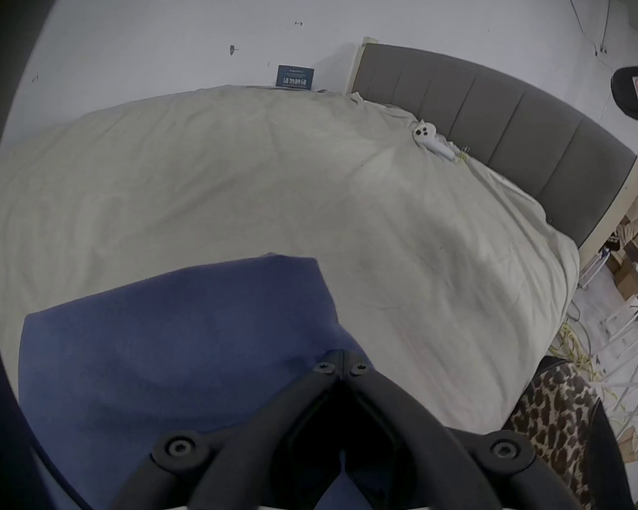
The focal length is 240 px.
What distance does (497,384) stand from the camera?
15.2cm

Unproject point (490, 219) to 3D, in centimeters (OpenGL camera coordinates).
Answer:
(30.5, 6.3, -34.1)

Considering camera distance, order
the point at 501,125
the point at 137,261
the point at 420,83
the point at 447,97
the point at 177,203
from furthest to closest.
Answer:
the point at 420,83 → the point at 447,97 → the point at 501,125 → the point at 177,203 → the point at 137,261

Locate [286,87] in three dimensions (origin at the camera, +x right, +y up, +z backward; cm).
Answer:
(-17.3, 77.7, -91.8)

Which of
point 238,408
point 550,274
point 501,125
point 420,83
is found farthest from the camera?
point 420,83

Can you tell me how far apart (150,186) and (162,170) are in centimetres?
4.1

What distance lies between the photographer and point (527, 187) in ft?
1.303

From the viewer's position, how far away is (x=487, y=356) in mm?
170

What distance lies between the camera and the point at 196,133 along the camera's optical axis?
35.8 cm

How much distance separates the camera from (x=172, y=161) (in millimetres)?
282

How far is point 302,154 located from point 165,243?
246 millimetres

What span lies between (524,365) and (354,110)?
29.91 inches

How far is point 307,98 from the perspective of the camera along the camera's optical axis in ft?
2.288

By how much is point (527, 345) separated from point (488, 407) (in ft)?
0.345

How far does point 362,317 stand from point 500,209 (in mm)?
423

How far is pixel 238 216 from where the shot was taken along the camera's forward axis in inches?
9.08

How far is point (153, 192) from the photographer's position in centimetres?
23.2

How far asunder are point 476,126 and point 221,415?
29.80 inches

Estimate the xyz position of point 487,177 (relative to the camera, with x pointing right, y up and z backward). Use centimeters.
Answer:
(40.2, 18.8, -45.0)

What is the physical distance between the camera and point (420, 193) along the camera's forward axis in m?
0.340

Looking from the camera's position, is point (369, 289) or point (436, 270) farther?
point (436, 270)

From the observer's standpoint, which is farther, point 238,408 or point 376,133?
point 376,133

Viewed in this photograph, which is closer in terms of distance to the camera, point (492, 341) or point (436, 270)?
point (492, 341)
